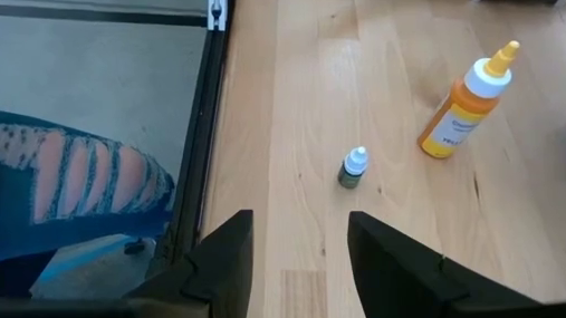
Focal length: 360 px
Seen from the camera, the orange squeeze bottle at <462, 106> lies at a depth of 283 millimetres.
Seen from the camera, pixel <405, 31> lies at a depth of 428 millimetres.
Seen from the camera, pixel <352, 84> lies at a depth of 380 millimetres.
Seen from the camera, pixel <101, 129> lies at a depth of 1274 millimetres.
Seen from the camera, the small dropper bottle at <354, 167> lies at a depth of 290 millimetres.
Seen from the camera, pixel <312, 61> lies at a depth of 393 millimetres.
